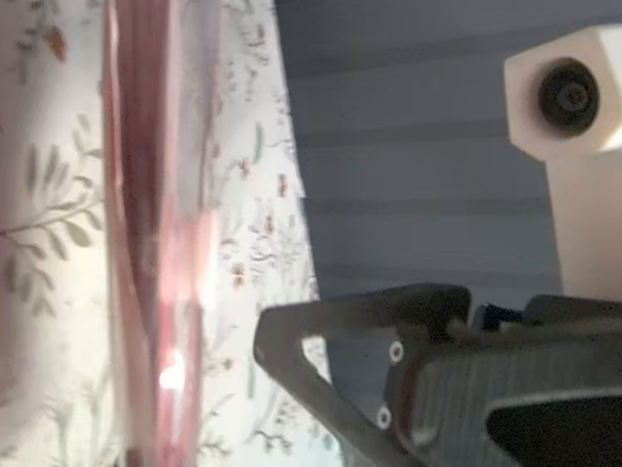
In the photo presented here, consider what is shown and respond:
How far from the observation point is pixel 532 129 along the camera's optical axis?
7.53 inches

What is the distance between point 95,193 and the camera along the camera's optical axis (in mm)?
174

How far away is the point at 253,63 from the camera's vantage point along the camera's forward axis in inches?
12.77

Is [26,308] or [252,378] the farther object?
[252,378]

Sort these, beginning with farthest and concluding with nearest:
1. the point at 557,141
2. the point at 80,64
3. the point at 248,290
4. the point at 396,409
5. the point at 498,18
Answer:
the point at 498,18 → the point at 248,290 → the point at 557,141 → the point at 80,64 → the point at 396,409

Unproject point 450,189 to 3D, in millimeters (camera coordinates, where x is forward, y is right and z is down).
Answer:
(467, 98, -34)

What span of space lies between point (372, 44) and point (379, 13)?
2.2cm

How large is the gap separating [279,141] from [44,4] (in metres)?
0.231

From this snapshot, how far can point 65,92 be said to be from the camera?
0.514 feet

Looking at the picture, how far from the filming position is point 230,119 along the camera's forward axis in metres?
0.289

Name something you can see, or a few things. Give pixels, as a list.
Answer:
- packet (155,98)

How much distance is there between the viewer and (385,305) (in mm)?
194

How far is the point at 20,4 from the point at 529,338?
0.474 feet

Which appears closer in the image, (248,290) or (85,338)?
(85,338)

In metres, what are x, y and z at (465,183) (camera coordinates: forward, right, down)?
(0.462, 0.108, -0.038)

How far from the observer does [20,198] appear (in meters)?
0.140

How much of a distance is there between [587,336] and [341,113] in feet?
1.137

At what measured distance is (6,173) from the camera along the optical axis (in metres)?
0.134
